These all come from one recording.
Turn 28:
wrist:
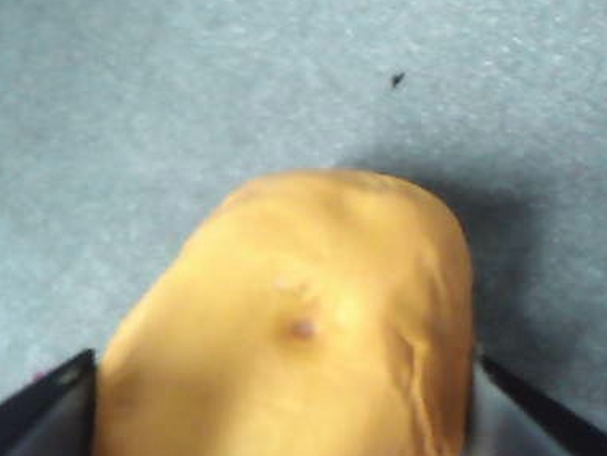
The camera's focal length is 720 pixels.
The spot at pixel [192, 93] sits 175 millimeters from the camera.
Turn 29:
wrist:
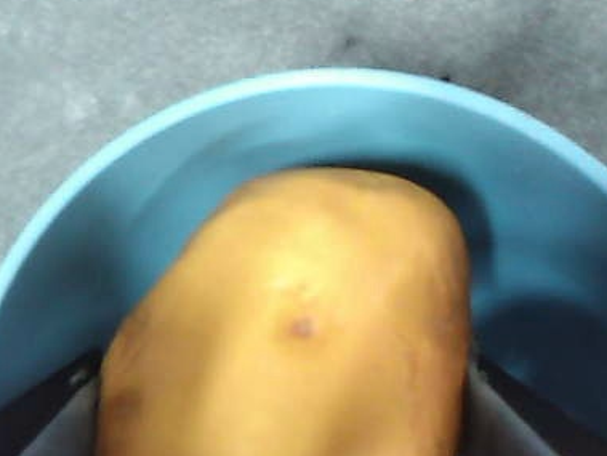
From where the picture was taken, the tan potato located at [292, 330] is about 101 millimeters away.
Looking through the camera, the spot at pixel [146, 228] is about 135 millimeters away.
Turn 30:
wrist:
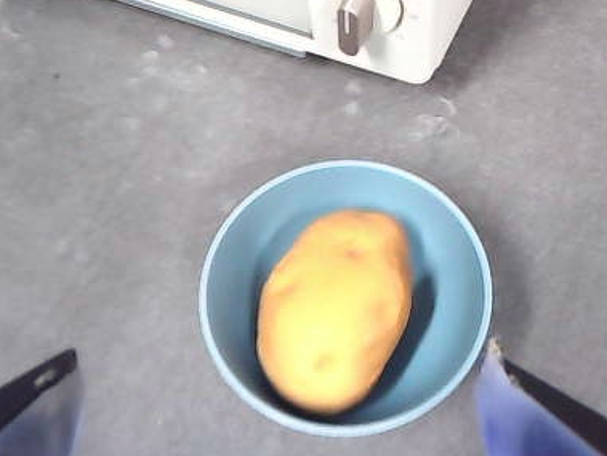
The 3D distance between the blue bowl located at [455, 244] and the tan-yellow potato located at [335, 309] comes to 64 millimeters.
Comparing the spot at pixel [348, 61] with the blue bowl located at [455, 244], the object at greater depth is the spot at pixel [348, 61].
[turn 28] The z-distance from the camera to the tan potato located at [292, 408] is 98 millimeters.
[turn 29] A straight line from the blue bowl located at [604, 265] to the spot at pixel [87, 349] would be 93 millimeters long.
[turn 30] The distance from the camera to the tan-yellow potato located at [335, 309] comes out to 295 millimeters.
